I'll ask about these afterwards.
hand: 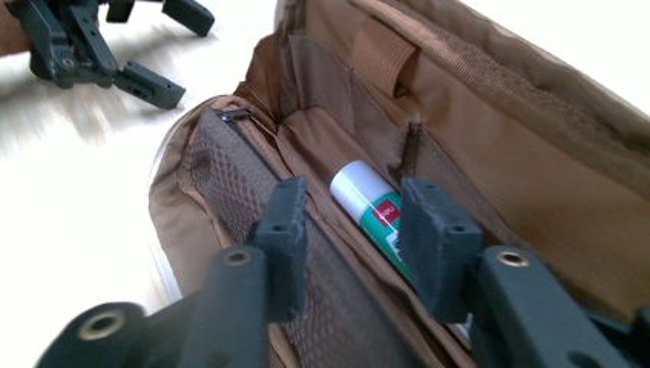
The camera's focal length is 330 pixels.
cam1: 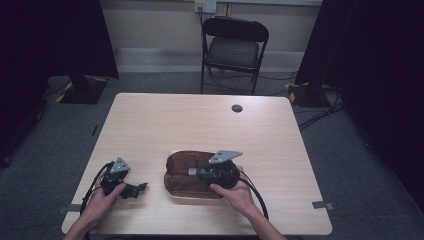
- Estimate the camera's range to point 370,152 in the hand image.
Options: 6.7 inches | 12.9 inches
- 6.7 inches
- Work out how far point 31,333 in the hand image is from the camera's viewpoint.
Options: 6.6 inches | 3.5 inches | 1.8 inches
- 6.6 inches
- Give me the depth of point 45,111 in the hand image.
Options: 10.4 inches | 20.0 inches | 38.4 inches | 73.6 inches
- 10.4 inches
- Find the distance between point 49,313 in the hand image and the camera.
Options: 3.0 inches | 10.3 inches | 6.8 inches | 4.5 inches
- 6.8 inches
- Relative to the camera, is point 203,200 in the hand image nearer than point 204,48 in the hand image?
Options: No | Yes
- Yes
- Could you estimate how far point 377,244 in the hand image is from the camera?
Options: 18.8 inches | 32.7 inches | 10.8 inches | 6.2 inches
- 6.2 inches
